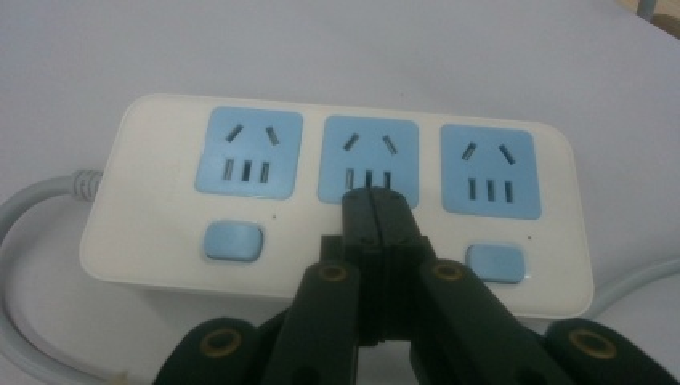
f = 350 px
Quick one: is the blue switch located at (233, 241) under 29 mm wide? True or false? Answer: True.
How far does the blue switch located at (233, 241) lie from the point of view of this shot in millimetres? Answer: 109 mm.
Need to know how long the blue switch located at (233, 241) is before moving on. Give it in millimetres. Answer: 18 mm.
